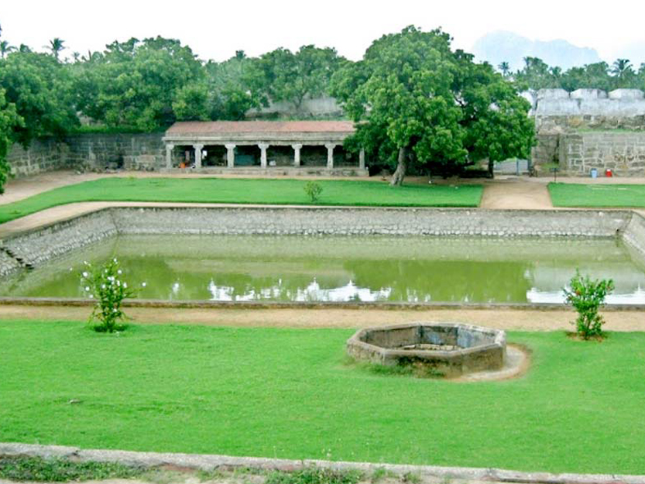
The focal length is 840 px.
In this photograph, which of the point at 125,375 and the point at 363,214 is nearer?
the point at 125,375

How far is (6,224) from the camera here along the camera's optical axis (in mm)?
27883

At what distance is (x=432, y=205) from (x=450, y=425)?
2323 cm

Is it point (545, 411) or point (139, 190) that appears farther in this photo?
point (139, 190)

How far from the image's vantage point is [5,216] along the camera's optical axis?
2936cm

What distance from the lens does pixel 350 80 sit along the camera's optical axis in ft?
129

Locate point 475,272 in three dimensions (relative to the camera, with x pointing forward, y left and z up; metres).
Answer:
(24.56, -4.48, -0.88)

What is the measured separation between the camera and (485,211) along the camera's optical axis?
30.3 metres

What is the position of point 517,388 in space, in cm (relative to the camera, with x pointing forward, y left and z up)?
(1051, -244, -183)

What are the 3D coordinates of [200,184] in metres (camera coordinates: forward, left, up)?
(39.53, 5.78, 2.71)

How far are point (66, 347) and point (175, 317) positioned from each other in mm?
3171

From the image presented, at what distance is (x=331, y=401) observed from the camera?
9740 millimetres

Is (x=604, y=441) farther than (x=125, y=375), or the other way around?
(x=125, y=375)

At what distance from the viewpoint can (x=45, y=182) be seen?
42.1 m

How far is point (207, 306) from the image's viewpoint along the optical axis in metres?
16.4

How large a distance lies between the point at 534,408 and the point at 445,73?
2817 centimetres

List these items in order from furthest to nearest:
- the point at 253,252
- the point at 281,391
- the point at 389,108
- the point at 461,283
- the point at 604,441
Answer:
the point at 389,108 > the point at 253,252 > the point at 461,283 > the point at 281,391 > the point at 604,441

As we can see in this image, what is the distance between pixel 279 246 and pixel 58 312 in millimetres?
13405

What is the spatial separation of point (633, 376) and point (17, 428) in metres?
7.53

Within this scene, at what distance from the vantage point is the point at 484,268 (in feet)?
82.5

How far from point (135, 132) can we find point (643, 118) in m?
28.6

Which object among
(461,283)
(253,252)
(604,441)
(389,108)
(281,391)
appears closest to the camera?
(604,441)

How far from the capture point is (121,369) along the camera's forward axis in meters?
11.2
